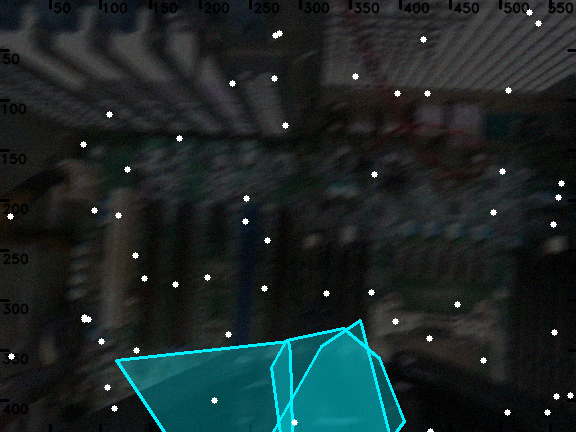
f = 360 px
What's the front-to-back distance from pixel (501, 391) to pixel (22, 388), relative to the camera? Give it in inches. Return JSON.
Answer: {"value_in": 2.9}
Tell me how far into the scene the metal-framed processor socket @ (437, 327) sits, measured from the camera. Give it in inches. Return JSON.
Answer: {"value_in": 8.3}
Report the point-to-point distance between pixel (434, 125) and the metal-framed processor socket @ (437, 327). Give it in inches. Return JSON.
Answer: {"value_in": 4.6}
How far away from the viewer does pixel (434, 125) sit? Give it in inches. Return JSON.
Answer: {"value_in": 7.4}
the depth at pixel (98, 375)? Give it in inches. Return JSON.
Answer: {"value_in": 9.0}
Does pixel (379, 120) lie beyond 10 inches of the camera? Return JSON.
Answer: {"value": false}
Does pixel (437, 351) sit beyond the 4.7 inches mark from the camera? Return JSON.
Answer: {"value": true}
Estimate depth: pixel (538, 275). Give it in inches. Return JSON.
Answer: {"value_in": 8.1}
